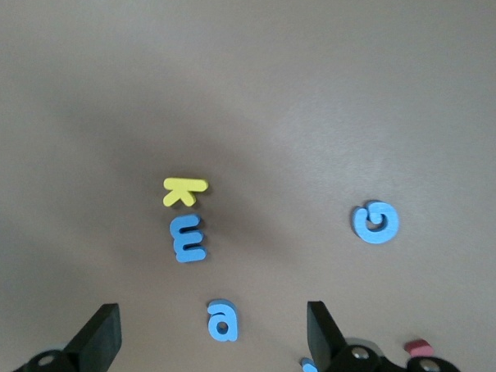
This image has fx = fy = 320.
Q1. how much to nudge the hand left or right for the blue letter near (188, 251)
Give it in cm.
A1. Should be 2.5 cm to the left.

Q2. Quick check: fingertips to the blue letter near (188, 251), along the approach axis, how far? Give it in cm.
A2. Estimated 8.7 cm.

